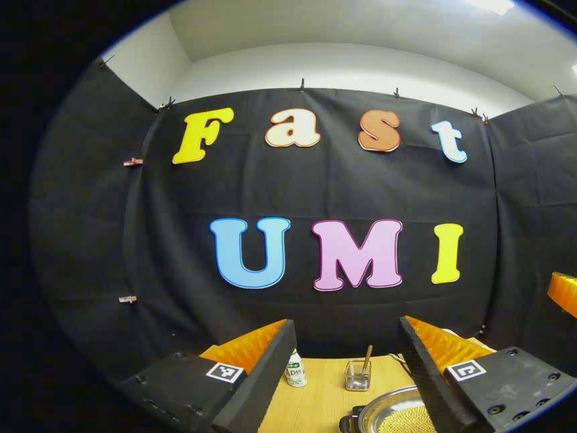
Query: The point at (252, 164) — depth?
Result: 89.1 centimeters
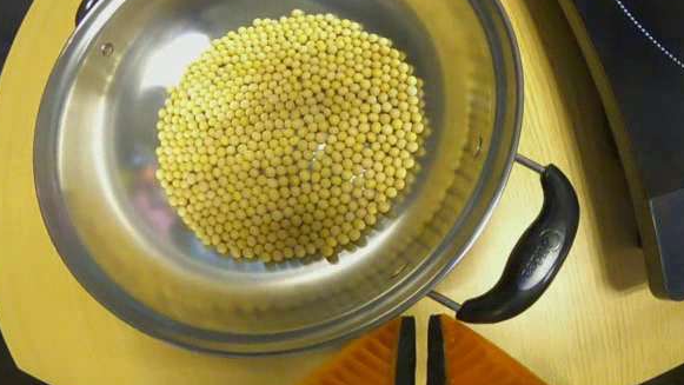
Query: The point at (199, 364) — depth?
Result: 22.6 centimeters
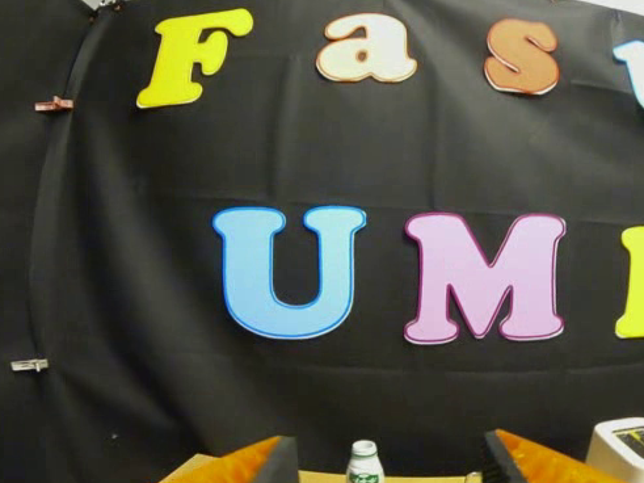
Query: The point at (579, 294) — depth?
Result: 80.0 centimeters
